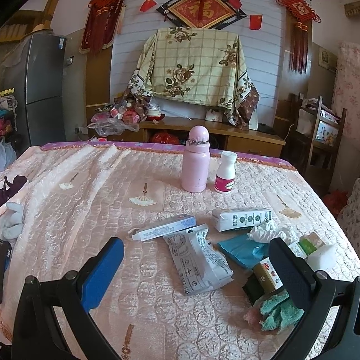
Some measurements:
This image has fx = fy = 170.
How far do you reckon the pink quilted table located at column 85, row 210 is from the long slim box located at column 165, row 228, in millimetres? About 214mm
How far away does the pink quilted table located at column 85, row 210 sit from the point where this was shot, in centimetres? About 35.5cm
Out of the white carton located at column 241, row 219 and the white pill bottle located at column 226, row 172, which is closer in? The white carton
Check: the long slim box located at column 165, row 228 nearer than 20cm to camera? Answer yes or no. No
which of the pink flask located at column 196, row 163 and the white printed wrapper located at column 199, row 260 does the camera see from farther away The pink flask
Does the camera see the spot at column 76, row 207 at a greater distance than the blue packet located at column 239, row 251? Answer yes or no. Yes
